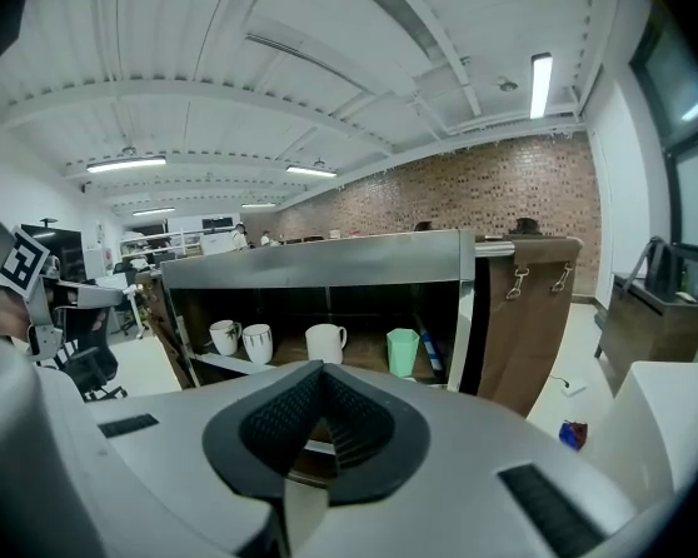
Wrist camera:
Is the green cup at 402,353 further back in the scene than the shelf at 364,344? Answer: nope
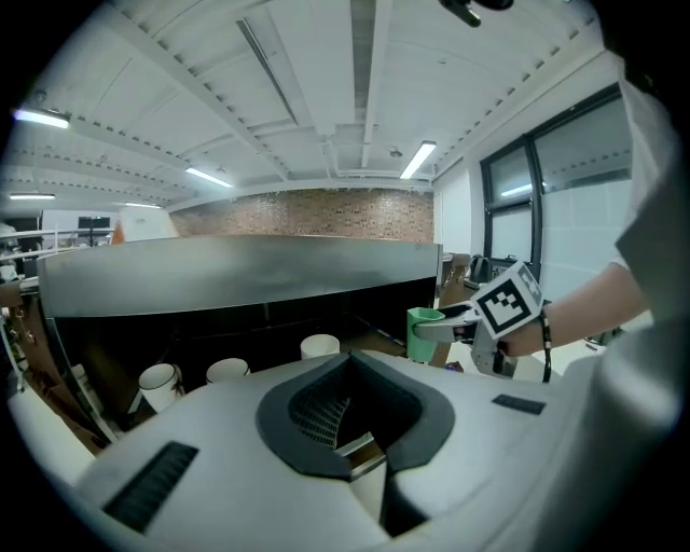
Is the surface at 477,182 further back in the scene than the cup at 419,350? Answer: yep
